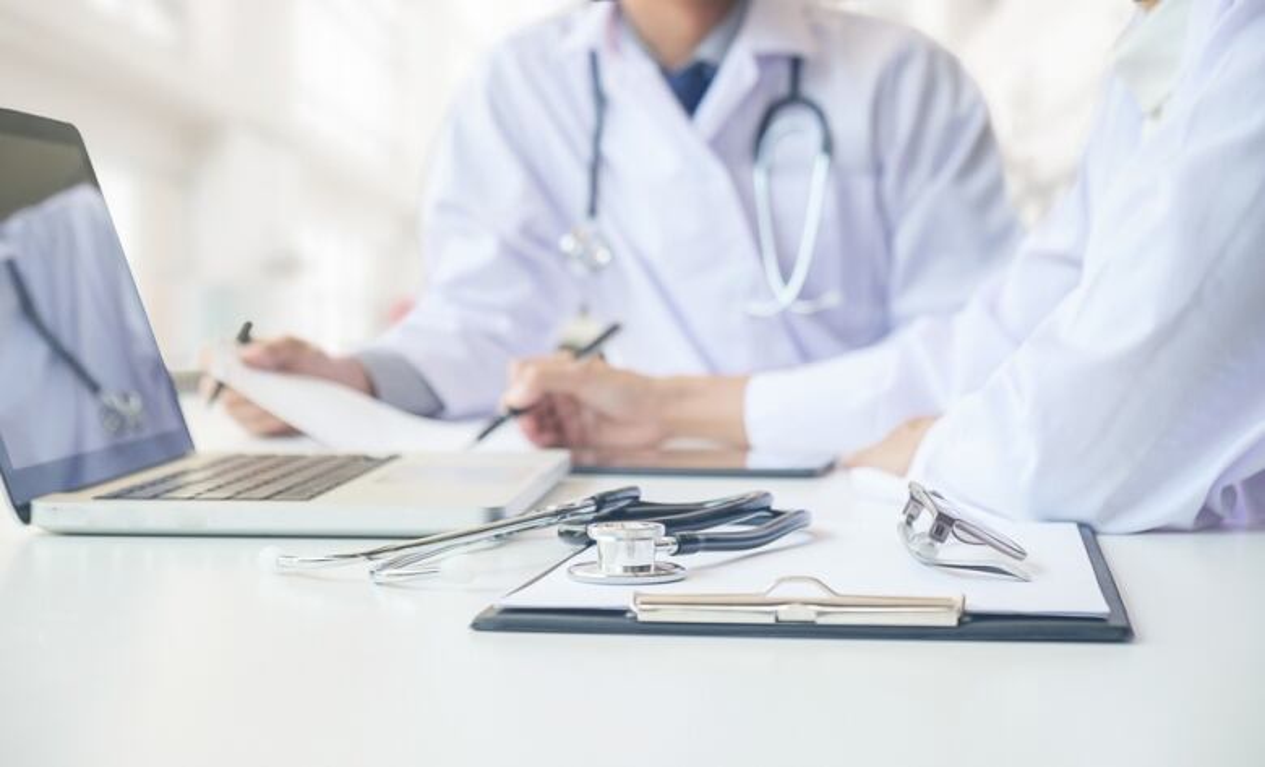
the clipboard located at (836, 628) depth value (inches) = 26.4
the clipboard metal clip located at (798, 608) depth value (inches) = 26.5
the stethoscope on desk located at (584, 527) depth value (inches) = 31.7
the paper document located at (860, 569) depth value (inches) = 29.4
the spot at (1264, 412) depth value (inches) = 33.7
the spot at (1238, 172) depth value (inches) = 33.1
